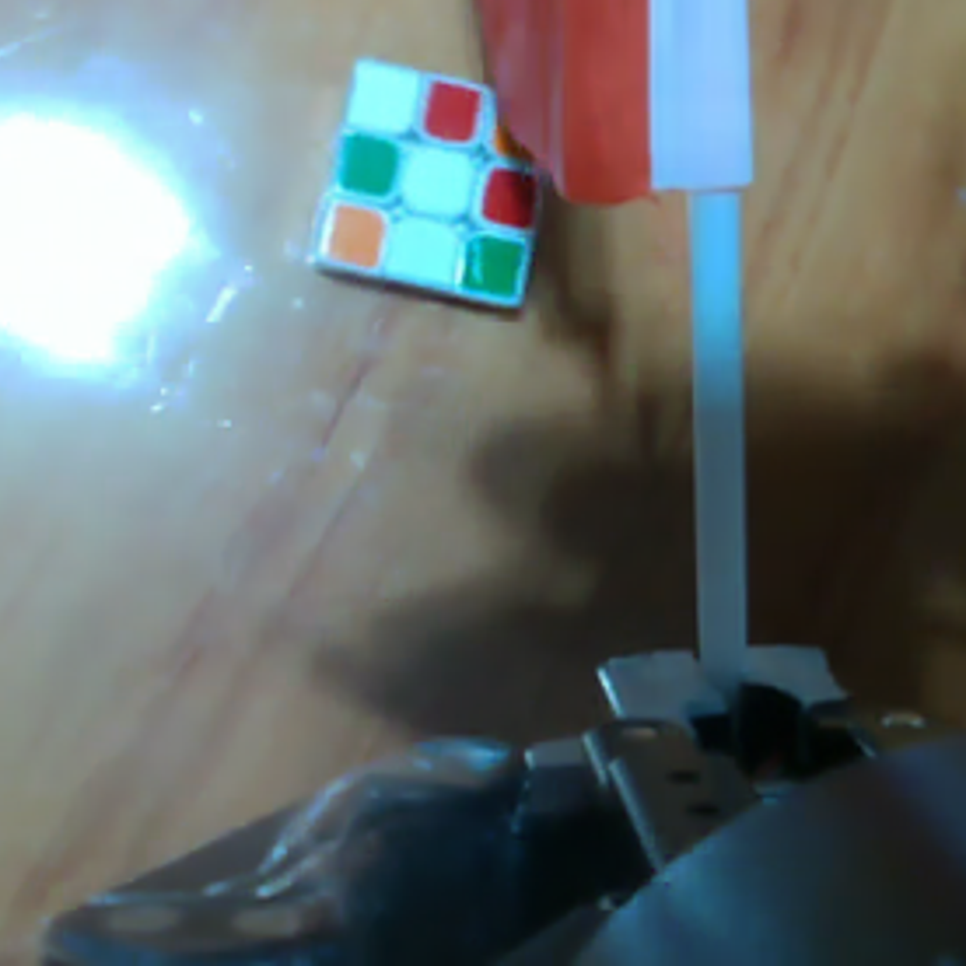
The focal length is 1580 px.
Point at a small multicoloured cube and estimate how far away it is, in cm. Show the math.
Position in the image: (425, 225)
Opposite edges: (414, 286), (460, 81)
Apparent size = sqrt((460 - 414)^2 + (286 - 81)^2) = 210 px
True size: about 5.4 cm
Depth = focal length * true size / apparent size = 1580 * 5.4 / 210 = 40.6 cm
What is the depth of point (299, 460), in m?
0.46
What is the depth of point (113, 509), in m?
0.46
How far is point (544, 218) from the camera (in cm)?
47.1
